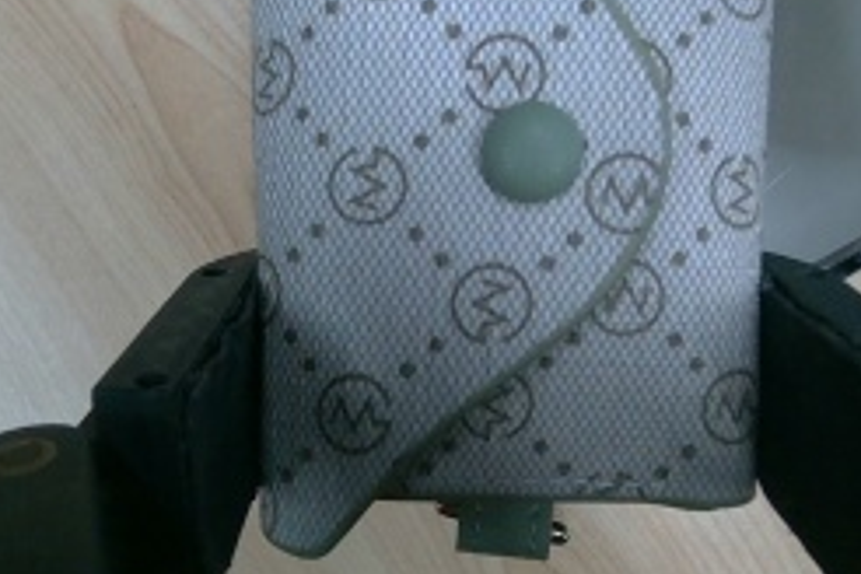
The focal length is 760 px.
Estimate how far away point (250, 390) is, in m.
0.084
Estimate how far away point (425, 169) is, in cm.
8.1
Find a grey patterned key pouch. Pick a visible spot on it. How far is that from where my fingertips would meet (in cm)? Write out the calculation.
Where the fingertips would meet: at (499, 295), depth ≈ 11.2 cm
Grey patterned key pouch: at (509, 75), depth ≈ 8.0 cm
Ahead = object depth − fingertip depth = 8.0 − 11.2 = -3.2 cm
Right of the fingertips ≈ -0.2 cm
Down from the fingertips ≈ -2.5 cm
Straight-line distance = √(ahead² + right² + down²) = √((-3.2)² + (-0.2)² + (-2.5)²) = 4.1 cm
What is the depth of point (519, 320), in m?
0.082
